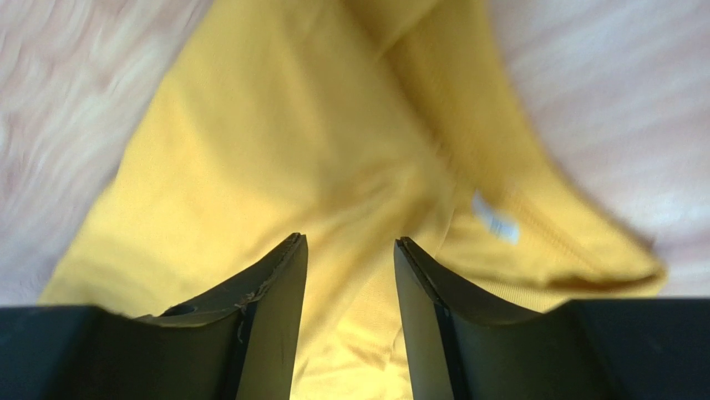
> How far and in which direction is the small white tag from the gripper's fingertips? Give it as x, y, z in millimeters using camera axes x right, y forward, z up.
[64, -1, 6]
